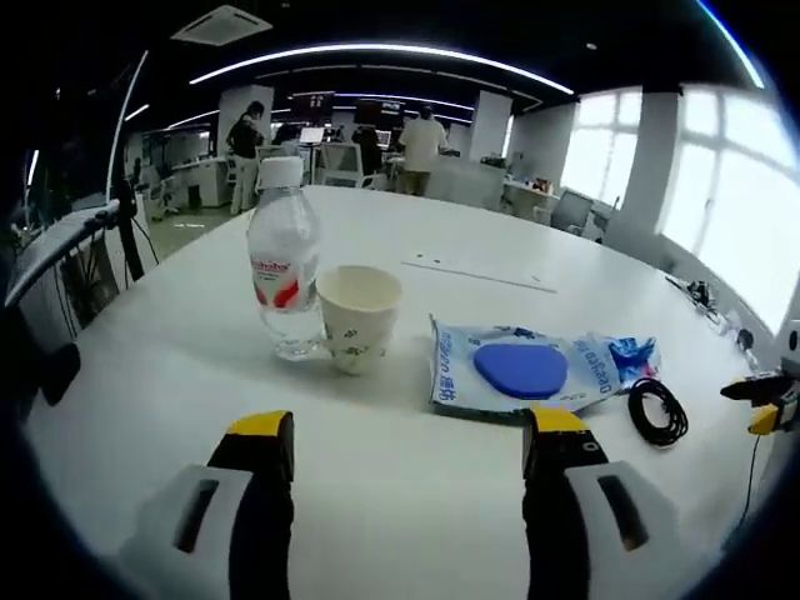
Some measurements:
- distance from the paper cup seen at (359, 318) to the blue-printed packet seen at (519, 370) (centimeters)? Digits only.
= 17
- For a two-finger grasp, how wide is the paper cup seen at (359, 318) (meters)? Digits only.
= 0.06
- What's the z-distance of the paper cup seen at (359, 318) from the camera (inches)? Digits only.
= 7
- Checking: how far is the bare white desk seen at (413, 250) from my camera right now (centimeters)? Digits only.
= 49
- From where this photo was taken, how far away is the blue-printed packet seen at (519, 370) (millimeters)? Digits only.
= 241
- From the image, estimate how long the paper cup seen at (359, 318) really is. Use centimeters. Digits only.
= 9
